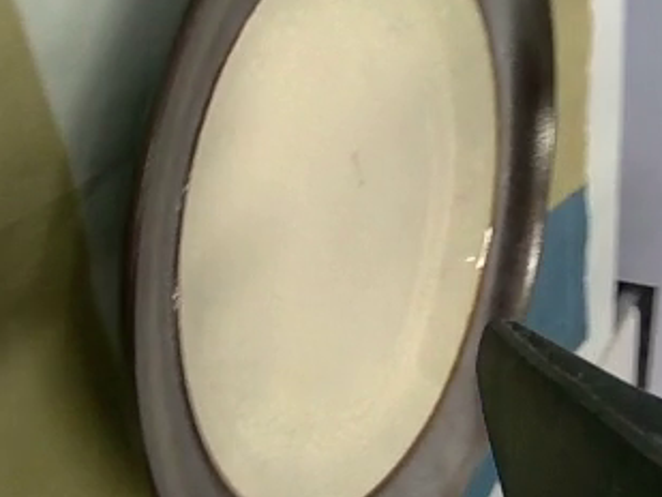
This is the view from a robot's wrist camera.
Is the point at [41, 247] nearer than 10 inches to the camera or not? Yes.
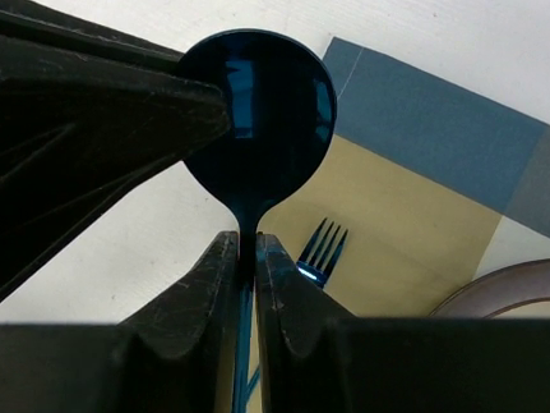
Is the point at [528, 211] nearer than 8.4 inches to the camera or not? No.
